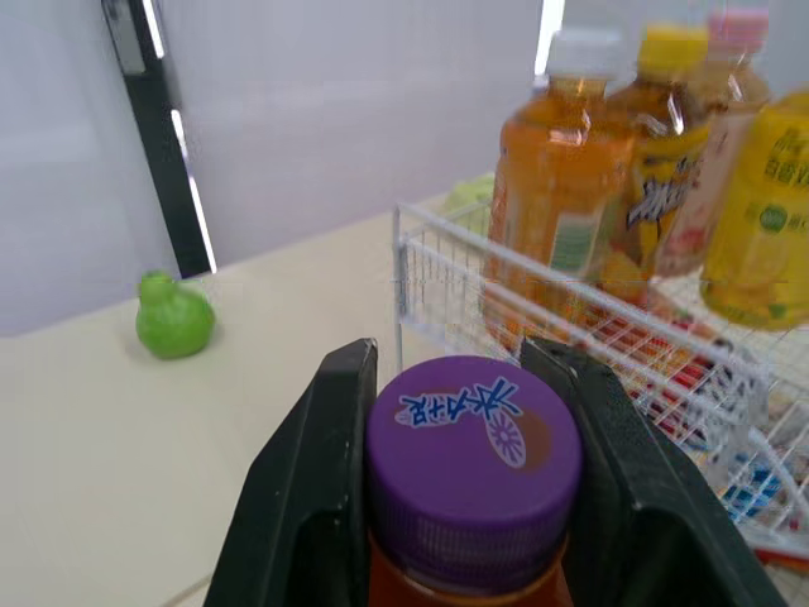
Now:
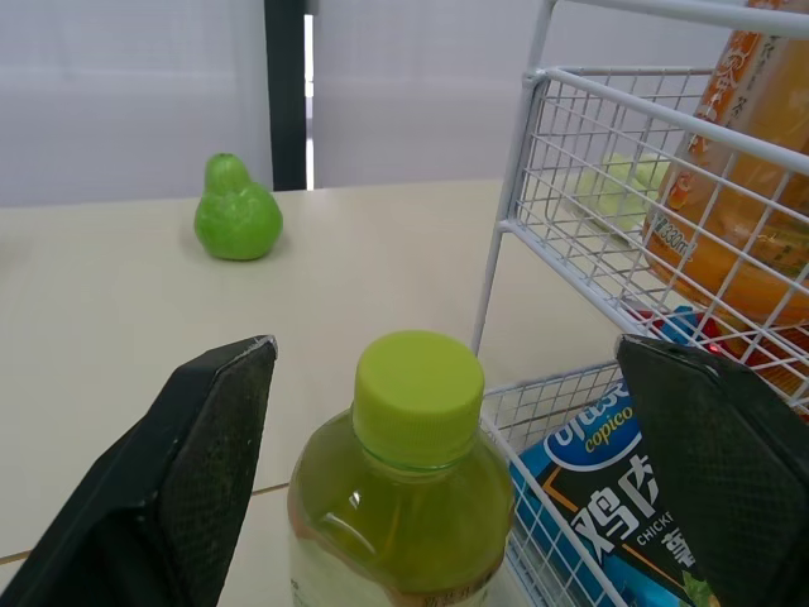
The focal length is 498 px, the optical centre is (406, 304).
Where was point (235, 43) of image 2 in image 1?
[114, 152]
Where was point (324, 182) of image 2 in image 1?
[222, 251]
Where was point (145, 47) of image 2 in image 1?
[27, 175]
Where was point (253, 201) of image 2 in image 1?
[185, 303]
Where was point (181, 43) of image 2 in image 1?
[62, 164]
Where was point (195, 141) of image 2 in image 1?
[94, 246]
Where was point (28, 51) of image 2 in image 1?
out of view
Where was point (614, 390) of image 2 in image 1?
hidden
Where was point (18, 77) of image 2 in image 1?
out of view
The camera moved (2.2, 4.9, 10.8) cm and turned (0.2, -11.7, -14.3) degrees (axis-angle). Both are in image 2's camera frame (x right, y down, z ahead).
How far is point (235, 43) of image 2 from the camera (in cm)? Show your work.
Same point in image 1: (114, 152)
Lens distortion: small
Without the rotation = (114, 152) rotated by (-0.2, 11.7, 14.3) degrees = (278, 116)
Shift in y = 116 - 43 = 73 px
Pixels from centre = 116 - 304 = -188 px
Depth = (focal length * move down - pixels from centre * move ahead) / shift = (498 * 4.9 - (-188) * 10.8) / 73 = (2440.2 - (-2030.4)) / 73 = 4470.6 / 73 = 61.2 cm
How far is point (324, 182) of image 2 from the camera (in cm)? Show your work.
Same point in image 1: (222, 251)
Lens distortion: small
Without the rotation = (222, 251) rotated by (-0.2, 11.7, 14.3) degrees = (347, 226)
Shift in y = 226 - 182 = 44 px
Pixels from centre = 226 - 304 = -78 px
Depth = (focal length * move down - pixels from centre * move ahead) / shift = (498 * 4.9 - (-78) * 10.8) / 44 = (2440.2 - (-842.4)) / 44 = 3282.6 / 44 = 74.6 cm
